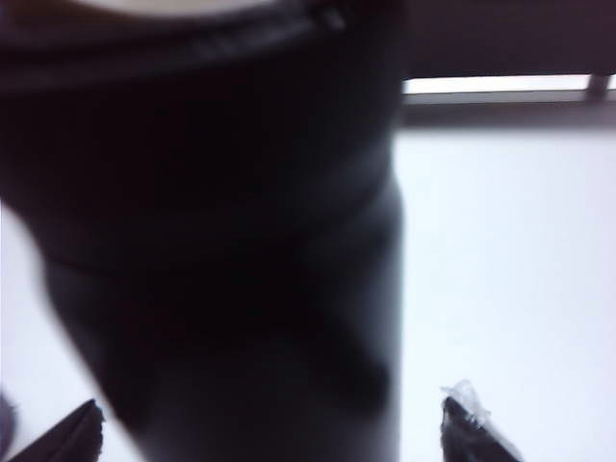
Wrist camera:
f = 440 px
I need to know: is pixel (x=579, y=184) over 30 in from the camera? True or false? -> false
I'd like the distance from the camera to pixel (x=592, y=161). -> Depth: 39.2 cm.
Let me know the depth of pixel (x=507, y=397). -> 22.3 cm from the camera.
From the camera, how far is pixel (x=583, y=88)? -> That's 51.6 cm.
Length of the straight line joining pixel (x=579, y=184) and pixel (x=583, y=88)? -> Just about 22.0 cm.
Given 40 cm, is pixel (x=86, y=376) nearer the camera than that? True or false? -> true
